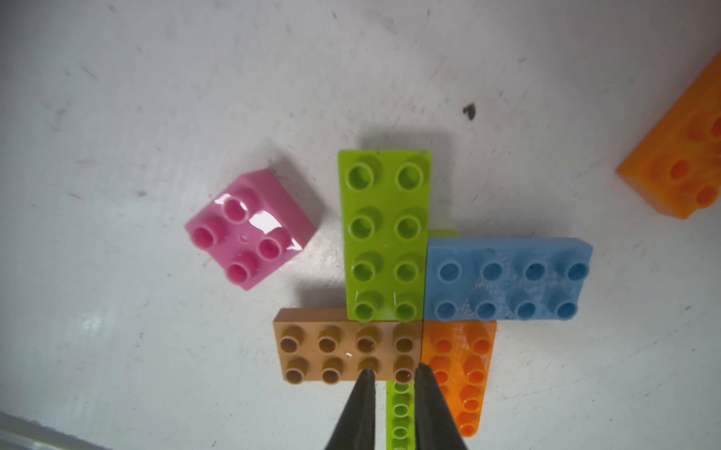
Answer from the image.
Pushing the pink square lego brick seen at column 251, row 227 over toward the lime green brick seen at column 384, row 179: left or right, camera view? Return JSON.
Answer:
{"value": "right"}
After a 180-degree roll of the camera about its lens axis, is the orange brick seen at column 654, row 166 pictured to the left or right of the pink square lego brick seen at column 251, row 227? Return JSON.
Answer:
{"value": "left"}
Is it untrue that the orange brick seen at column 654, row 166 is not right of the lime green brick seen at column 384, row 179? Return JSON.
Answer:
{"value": "yes"}
